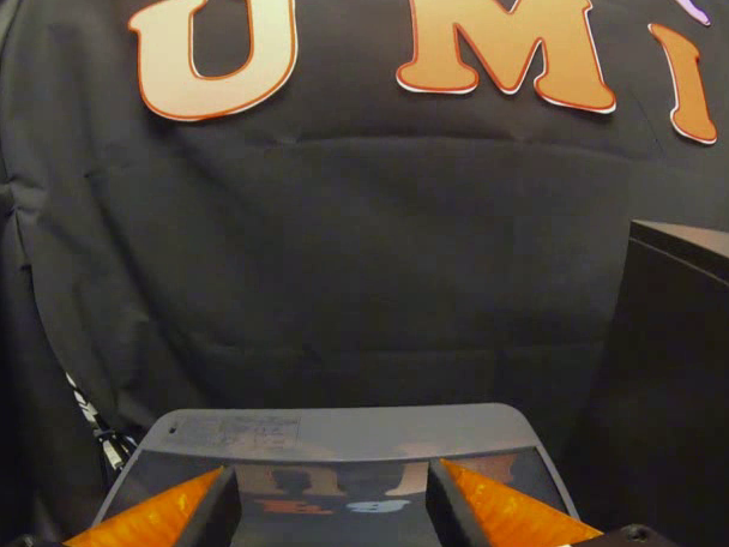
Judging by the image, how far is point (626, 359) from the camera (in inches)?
10.66

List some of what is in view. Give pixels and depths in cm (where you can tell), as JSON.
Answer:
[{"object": "top-loading washing machine", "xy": [333, 432]}, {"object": "black cloth wall", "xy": [321, 254], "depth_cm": 64.7}]

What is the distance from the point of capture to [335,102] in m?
0.557

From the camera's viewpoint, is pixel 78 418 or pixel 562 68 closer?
pixel 562 68

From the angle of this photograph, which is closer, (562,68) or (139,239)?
(562,68)

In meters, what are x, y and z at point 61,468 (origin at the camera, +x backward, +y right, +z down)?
(-0.567, -0.697, 0.502)

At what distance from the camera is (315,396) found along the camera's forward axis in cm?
74.0

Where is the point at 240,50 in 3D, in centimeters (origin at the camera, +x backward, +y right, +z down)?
(-52.3, -19.5, -44.0)

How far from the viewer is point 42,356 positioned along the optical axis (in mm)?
572

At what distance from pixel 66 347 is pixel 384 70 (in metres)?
0.843

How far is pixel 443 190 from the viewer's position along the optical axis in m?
0.601

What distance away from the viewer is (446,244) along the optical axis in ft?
2.069

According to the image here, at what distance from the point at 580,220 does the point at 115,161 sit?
2.820 feet

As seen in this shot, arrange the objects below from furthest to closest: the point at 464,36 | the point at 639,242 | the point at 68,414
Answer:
the point at 68,414 → the point at 464,36 → the point at 639,242

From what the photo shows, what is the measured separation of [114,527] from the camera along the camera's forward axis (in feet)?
0.238

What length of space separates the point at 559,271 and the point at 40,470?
3.932 feet

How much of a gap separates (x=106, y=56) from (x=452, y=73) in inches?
25.96

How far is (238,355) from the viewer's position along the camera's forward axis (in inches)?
28.32
